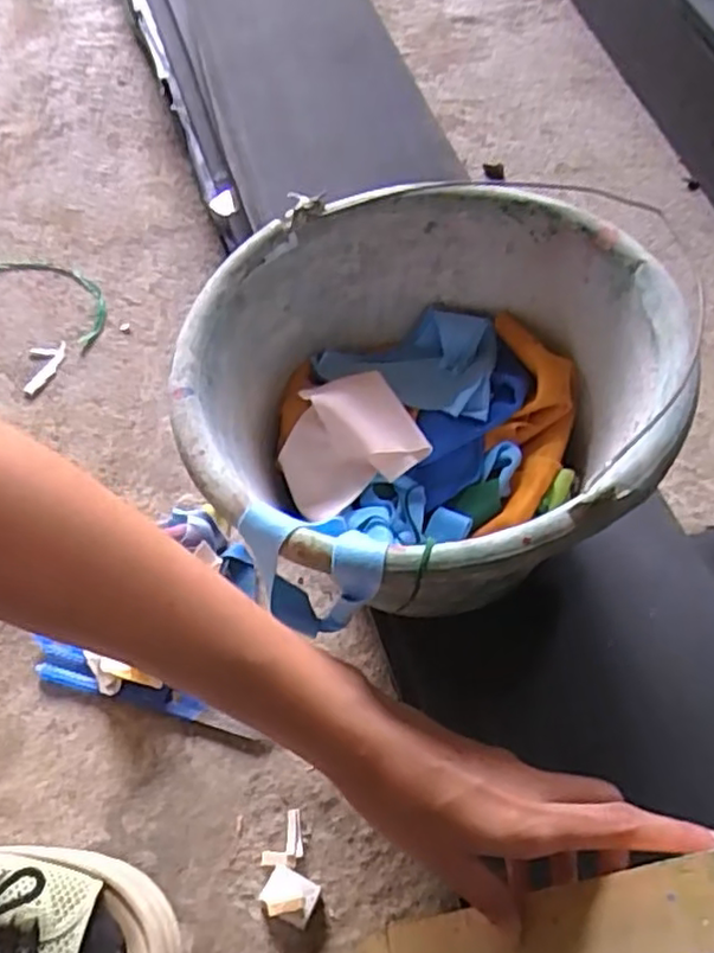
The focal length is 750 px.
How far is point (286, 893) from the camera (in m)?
0.434
